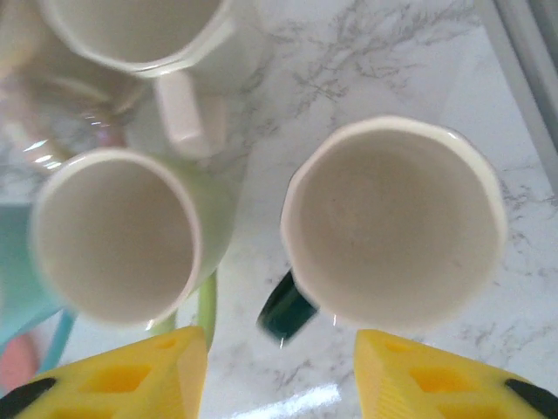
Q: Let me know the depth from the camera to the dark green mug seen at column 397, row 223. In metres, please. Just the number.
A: 0.228
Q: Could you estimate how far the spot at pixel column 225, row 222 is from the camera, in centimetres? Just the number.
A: 19.9
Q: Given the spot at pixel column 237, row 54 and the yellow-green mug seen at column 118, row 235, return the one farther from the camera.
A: yellow-green mug seen at column 118, row 235
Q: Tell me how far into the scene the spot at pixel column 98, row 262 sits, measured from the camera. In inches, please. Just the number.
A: 7.2
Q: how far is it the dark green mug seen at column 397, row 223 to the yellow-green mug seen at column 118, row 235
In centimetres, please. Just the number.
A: 17.4
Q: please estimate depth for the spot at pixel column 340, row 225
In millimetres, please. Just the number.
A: 235
